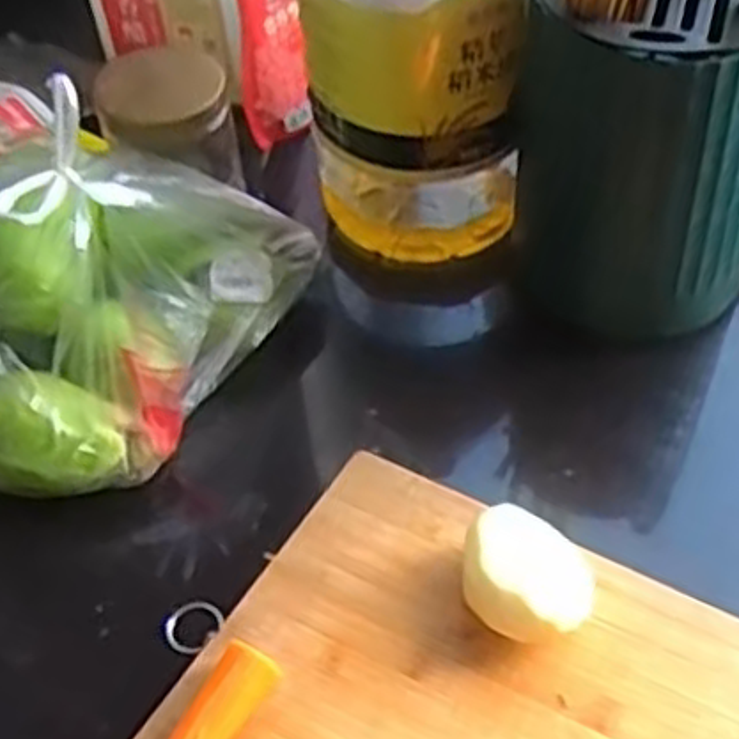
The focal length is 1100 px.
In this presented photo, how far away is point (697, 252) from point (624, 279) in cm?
4.6

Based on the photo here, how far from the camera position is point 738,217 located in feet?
2.09

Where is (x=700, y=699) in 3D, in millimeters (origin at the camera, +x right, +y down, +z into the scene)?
(163, 162, 517)

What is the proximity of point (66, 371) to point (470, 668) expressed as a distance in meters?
0.26

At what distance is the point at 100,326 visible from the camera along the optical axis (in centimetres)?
60.3

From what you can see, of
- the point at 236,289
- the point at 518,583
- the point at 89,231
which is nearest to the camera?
the point at 518,583

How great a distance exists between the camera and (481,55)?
64.0 centimetres

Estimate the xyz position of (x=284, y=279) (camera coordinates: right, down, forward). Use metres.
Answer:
(-0.051, -0.054, 0.692)

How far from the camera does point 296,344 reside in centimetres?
74.1

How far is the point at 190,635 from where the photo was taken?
1.882 feet

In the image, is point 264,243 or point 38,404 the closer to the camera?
point 38,404

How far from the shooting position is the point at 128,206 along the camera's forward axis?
0.60 meters

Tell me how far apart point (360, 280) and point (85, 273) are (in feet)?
0.76

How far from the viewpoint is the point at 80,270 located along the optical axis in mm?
597

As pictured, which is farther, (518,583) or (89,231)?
(89,231)

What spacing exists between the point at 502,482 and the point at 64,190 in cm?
50.2

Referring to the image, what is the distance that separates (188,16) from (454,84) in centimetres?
26.7

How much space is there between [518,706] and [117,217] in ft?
1.10

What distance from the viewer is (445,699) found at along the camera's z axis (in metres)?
0.53

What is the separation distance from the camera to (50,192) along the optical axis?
1.895ft

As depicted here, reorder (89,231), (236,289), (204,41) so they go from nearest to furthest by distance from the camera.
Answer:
(89,231), (236,289), (204,41)

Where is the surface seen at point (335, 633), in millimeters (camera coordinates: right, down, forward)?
(-17, 135, 555)

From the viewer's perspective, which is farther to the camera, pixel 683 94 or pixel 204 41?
pixel 204 41
